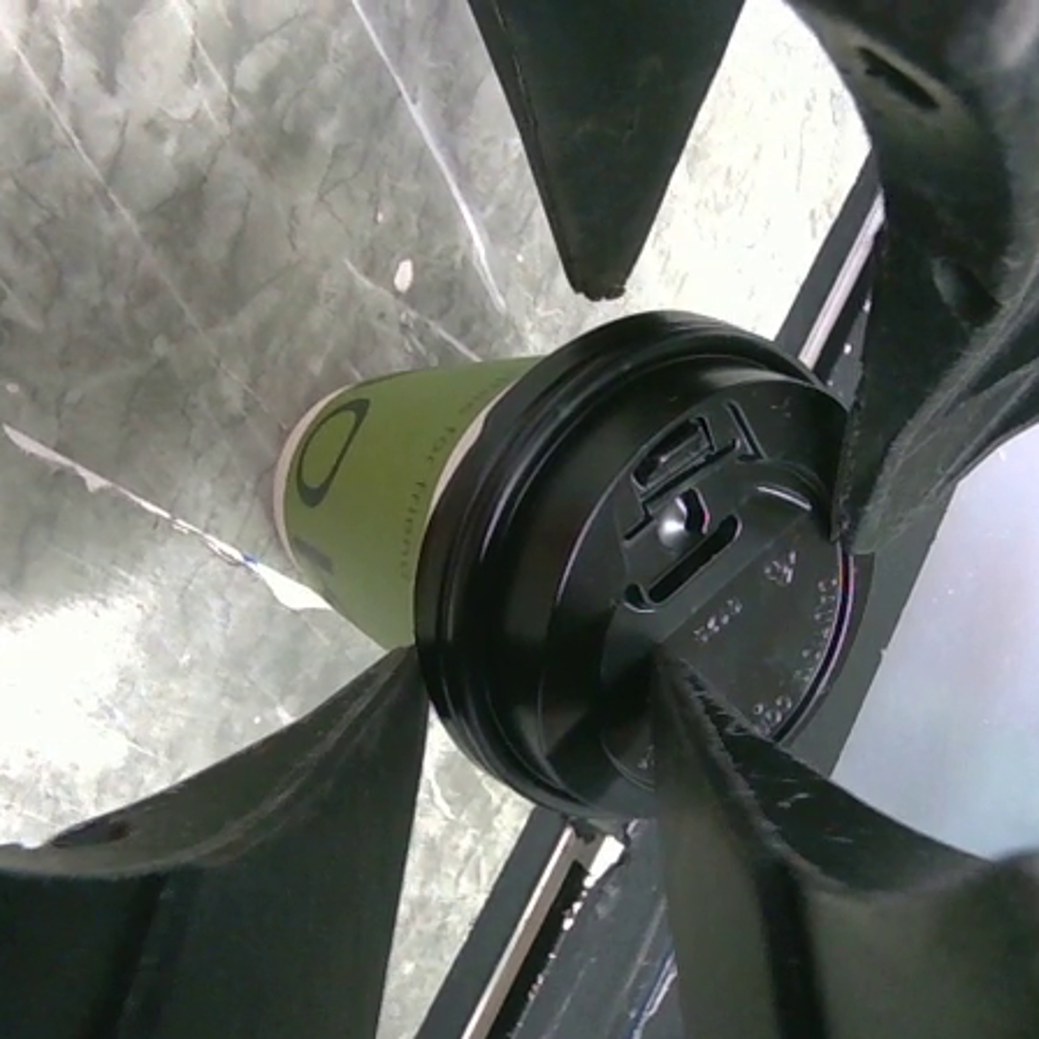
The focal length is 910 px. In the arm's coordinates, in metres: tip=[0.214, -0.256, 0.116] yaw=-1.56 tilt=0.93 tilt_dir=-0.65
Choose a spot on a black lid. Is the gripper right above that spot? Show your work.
Black lid: at (636, 504)
Going straight down, the gripper lands at: (538, 670)
Error right in the picture ≈ 0.003 m
Error up in the picture ≈ 0.029 m
Picture right, in the arm's axes = (cos(yaw), sin(yaw)) = (cos(-1.56), sin(-1.56)) = (0.011, -1.000)
Picture up, in the arm's axes = (-sin(yaw), cos(yaw)) = (1.000, 0.011)
Move = error right × picture right + error up × picture up = 0.003 × (0.011, -1.000) + 0.029 × (1.000, 0.011) = (0.029, -0.003) m
Goal = tip + move = (0.214, -0.256) + (0.029, -0.003) = (0.243, -0.259) m
Distance to move = √(0.029² + (-0.003)²) = 0.029 m
Lined up (within 0.02 m)? 0.029 ≥ 0.02, so no
